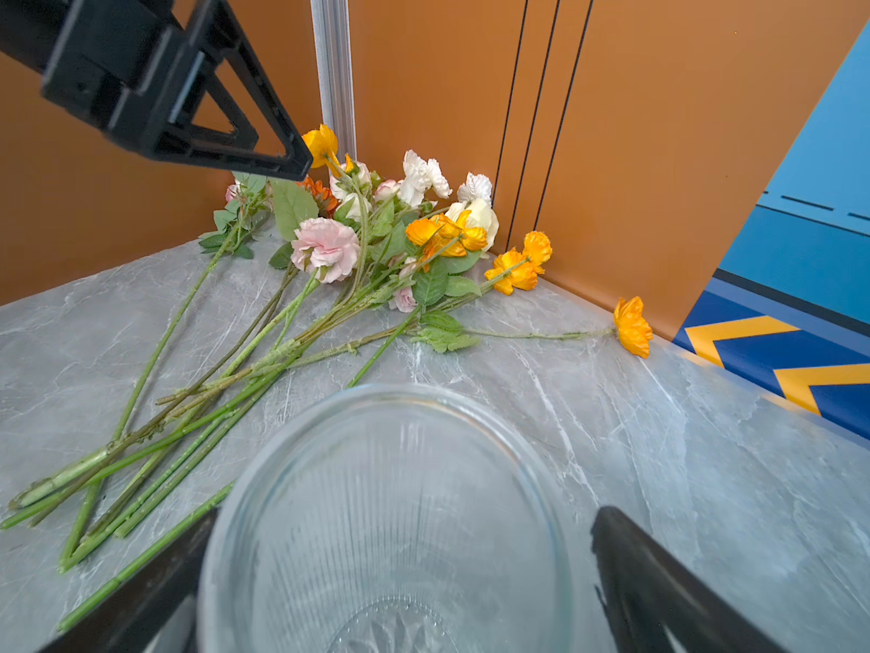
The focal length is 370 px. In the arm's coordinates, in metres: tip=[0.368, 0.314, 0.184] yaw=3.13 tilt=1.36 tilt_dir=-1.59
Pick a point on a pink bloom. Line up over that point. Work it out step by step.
Pink bloom: at (328, 241)
Spot straight below the gripper: below the picture
Gap right in the picture ≈ -0.085 m
Gap up in the picture ≈ 0.321 m
Picture right, in the arm's axes = (cos(yaw), sin(yaw)) = (cos(3.13), sin(3.13)) = (-1.000, 0.012)
Picture up, in the arm's axes = (-sin(yaw), cos(yaw)) = (-0.012, -1.000)
Move = gap right × picture right + gap up × picture up = -0.085 × (-1.000, 0.012) + 0.321 × (-0.012, -1.000) = (0.081, -0.322) m
Goal = tip + move = (0.368, 0.314) + (0.081, -0.322) = (0.449, -0.008) m
Length of the move = √(0.081² + (-0.322)²) = 0.332 m
Lined up already (within 0.02 m)? 0.332 ≥ 0.02, so no
